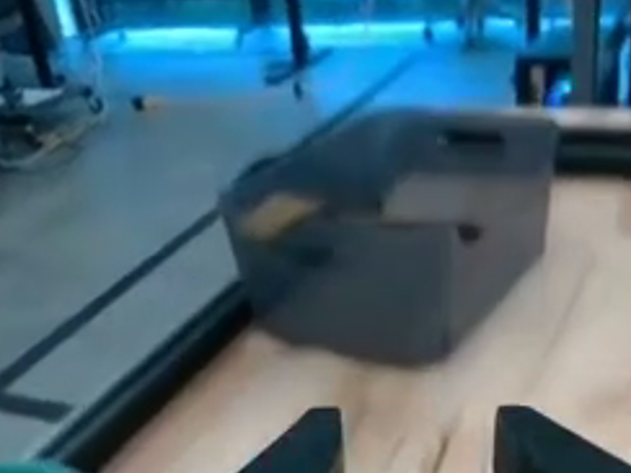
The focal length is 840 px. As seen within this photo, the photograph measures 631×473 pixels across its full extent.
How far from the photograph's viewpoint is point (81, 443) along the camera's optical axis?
1.238ft

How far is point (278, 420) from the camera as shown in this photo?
40.4 centimetres

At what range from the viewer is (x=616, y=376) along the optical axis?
1.320ft

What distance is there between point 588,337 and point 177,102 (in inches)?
159.87

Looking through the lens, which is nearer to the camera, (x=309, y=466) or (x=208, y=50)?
(x=309, y=466)

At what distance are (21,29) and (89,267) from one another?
6.471 ft

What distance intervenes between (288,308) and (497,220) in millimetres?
123

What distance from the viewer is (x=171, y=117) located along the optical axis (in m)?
4.095

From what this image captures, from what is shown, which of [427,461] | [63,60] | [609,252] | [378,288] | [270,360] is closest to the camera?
[427,461]

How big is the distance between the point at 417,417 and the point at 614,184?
0.320 metres

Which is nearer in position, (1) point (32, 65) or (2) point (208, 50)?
(1) point (32, 65)

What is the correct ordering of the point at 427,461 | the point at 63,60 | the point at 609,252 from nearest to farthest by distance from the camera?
1. the point at 427,461
2. the point at 609,252
3. the point at 63,60

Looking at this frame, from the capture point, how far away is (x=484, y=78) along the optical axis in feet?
12.726

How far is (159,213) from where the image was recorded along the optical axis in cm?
295.9

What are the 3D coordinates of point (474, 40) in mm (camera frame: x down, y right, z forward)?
(-1006, 823, 4384)

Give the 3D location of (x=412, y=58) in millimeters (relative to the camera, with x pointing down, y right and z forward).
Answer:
(-928, 512, 4468)

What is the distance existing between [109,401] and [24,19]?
4.060 meters

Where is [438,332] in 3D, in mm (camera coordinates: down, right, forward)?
(49, 63, 423)

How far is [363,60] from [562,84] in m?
2.200

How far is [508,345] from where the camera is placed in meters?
0.442

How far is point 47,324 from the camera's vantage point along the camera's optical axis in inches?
90.21

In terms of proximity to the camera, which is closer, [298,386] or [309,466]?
[309,466]

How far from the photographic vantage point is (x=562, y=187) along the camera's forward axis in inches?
25.01
